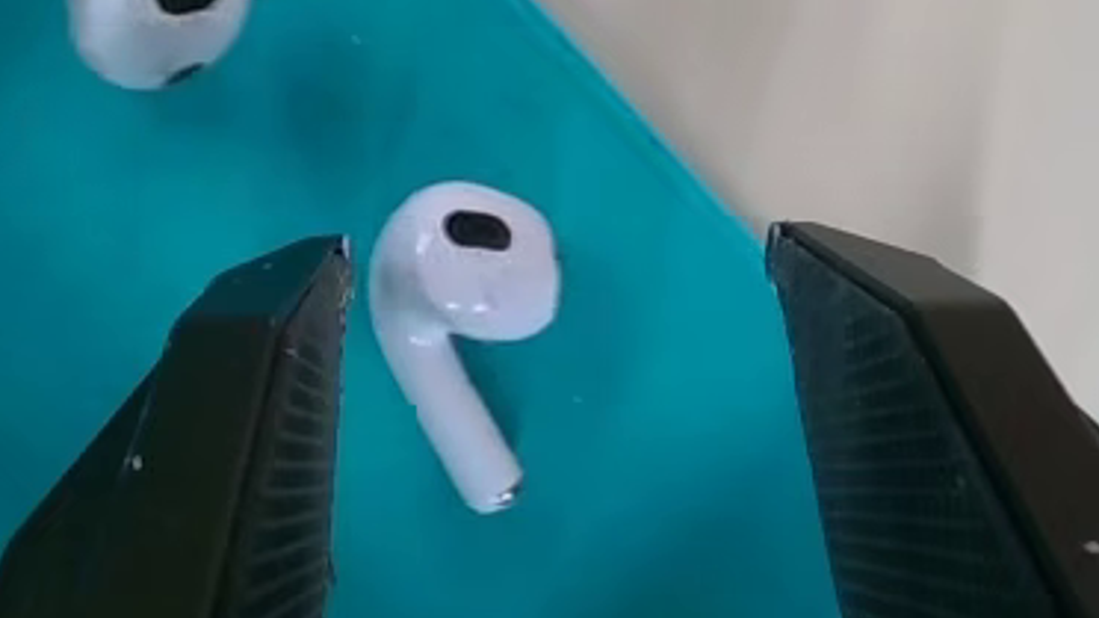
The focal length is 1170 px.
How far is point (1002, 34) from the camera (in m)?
0.186
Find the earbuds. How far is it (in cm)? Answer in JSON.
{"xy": [453, 285], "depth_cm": 13.6}
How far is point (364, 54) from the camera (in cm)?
15.2
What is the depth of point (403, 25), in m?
0.153
